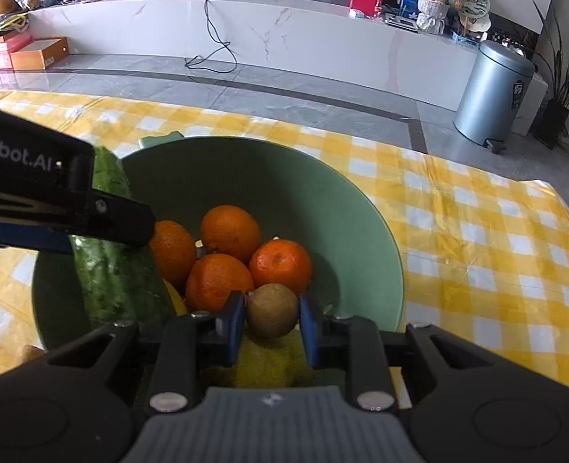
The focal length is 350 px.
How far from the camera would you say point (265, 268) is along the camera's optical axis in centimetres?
22.8

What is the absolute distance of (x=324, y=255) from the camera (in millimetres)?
247

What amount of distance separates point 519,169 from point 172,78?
152.6cm

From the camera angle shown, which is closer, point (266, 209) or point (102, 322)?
point (102, 322)

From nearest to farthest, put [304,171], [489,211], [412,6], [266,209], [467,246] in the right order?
[304,171] < [266,209] < [467,246] < [489,211] < [412,6]

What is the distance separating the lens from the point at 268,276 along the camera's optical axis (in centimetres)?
22.6

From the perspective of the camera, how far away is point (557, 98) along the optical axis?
4.184ft

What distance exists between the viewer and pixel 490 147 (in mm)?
1243

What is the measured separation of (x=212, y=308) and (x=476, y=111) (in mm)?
1395

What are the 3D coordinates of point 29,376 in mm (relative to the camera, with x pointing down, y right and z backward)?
(30, -51, -53)

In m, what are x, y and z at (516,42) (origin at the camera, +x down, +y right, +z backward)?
(-0.924, 1.179, -1.296)

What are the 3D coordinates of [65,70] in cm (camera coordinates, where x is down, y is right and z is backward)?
(-82.8, -113.3, -143.3)

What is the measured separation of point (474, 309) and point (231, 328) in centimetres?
23.9

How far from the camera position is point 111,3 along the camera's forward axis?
4.384 feet

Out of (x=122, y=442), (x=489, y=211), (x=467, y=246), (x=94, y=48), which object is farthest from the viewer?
(x=94, y=48)

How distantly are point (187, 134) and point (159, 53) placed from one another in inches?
57.66

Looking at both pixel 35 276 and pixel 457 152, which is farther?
pixel 457 152

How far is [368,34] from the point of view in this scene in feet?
4.262

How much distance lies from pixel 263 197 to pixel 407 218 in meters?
0.149

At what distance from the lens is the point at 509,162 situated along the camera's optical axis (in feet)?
4.035

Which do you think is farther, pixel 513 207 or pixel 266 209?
pixel 513 207

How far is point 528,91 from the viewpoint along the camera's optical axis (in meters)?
1.241

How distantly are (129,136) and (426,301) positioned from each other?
13.81 inches
